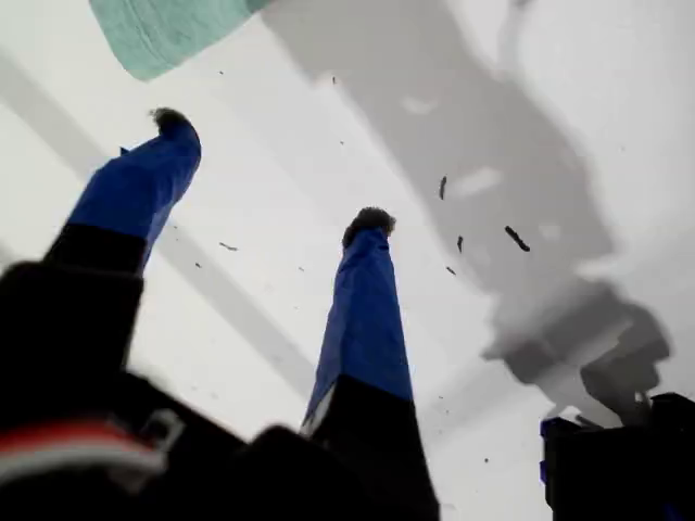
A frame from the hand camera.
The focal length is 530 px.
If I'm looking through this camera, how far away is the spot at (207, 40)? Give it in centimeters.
21.2 centimeters
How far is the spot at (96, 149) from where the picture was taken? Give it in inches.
10.8 inches
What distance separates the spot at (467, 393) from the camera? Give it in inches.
11.6 inches
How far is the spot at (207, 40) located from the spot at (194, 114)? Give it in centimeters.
3.8 centimeters
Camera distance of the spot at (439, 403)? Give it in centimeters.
30.8 centimeters
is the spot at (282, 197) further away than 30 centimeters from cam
No
